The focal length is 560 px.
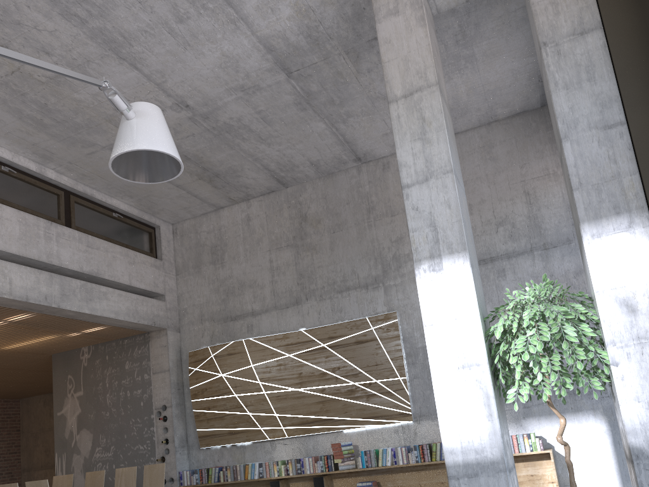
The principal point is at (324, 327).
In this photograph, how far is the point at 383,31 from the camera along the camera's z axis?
14.7 ft

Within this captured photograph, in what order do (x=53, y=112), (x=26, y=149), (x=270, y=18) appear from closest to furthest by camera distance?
(x=270, y=18) → (x=53, y=112) → (x=26, y=149)

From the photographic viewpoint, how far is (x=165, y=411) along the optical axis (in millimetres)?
8672

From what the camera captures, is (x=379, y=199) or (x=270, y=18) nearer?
(x=270, y=18)

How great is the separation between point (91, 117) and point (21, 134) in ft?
2.96

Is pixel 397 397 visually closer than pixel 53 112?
No

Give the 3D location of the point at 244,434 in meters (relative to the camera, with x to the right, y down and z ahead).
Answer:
(-1.18, 1.59, 8.27)

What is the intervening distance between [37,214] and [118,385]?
3161mm

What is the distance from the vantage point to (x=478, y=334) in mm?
3881

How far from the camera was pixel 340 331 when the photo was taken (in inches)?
314

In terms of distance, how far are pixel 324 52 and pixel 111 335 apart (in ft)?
18.0

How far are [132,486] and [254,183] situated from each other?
184 inches

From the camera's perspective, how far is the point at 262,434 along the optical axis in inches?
322

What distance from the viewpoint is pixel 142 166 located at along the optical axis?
3.45m

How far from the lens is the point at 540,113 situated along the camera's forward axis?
7.27 metres

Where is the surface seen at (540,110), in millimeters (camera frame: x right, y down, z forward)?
(2825, -2842, 7274)

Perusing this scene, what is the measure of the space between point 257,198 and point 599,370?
6.42m

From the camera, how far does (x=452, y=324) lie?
13.0 ft

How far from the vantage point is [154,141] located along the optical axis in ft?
10.9

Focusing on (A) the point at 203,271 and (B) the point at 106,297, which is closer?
(B) the point at 106,297

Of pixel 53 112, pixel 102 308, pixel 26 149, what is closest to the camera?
pixel 53 112

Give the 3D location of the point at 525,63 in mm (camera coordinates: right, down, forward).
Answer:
(2286, -3000, 6314)

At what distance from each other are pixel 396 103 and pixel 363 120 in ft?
9.34
